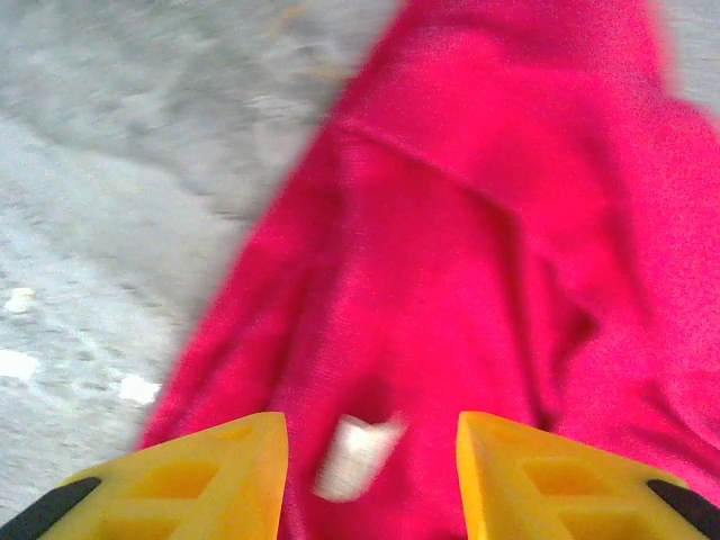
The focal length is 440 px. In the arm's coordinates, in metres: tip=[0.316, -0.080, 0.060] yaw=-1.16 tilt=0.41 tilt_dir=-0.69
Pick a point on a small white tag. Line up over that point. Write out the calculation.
Small white tag: at (359, 457)
Going straight down, the gripper lands at: (329, 369)
Gap right in the picture ≈ 0.009 m
Gap up in the picture ≈ -0.030 m
Picture right, in the arm's axes = (cos(yaw), sin(yaw)) = (cos(-1.16), sin(-1.16)) = (0.399, -0.917)
Picture up, in the arm's axes = (-sin(yaw), cos(yaw)) = (0.917, 0.399)
Move = gap right × picture right + gap up × picture up = 0.009 × (0.399, -0.917) + (-0.030) × (0.917, 0.399) = (-0.024, -0.020) m
New position = tip + move = (0.316, -0.080) + (-0.024, -0.020) = (0.292, -0.100) m
Length of the move = √((-0.024)² + (-0.020)²) = 0.031 m
Lined up before the move (within 0.02 m)? 0.031 ≥ 0.02, so no
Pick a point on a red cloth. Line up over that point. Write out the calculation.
Red cloth: at (473, 225)
Going straight down, the gripper lands at: (329, 369)
Gap right in the picture ≈ 0.047 m
Gap up in the picture ≈ 0.036 m
Picture right, in the arm's axes = (cos(yaw), sin(yaw)) = (cos(-1.16), sin(-1.16)) = (0.399, -0.917)
Picture up, in the arm's axes = (-sin(yaw), cos(yaw)) = (0.917, 0.399)
Move = gap right × picture right + gap up × picture up = 0.047 × (0.399, -0.917) + 0.036 × (0.917, 0.399) = (0.052, -0.029) m
New position = tip + move = (0.316, -0.080) + (0.052, -0.029) = (0.368, -0.109) m
Length of the move = √(0.052² + (-0.029)²) = 0.060 m
Lined up before the move (within 0.02 m)? 0.060 ≥ 0.02, so no
